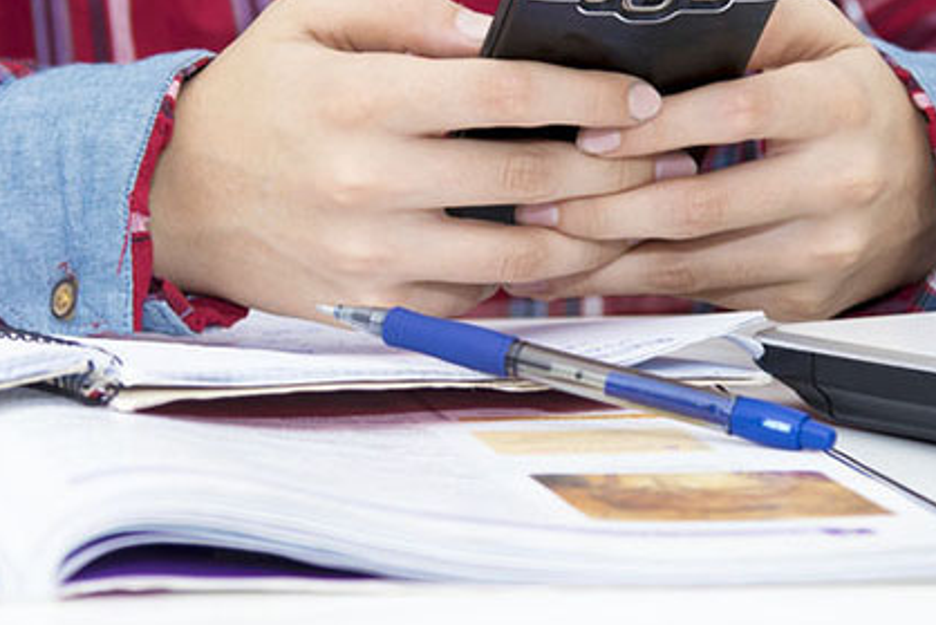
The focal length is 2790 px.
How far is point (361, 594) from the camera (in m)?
0.61
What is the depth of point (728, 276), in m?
0.92
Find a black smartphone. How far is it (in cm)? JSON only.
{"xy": [641, 1], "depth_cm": 79.7}
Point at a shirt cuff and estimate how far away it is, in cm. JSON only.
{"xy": [68, 196], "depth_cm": 90.8}
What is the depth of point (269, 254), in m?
0.90
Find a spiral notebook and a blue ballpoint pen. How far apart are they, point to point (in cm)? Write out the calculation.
Spiral notebook: at (160, 364), depth ~ 72.7 cm
Blue ballpoint pen: at (583, 377), depth ~ 72.4 cm
Offset across the image ~ 11.0 cm
Depth offset = 72.7 - 72.4 = 0.3 cm
Total distance = sqrt(offset across the image**2 + depth offset**2) = sqrt(11.0**2 + 0.3**2) = 11.0 cm
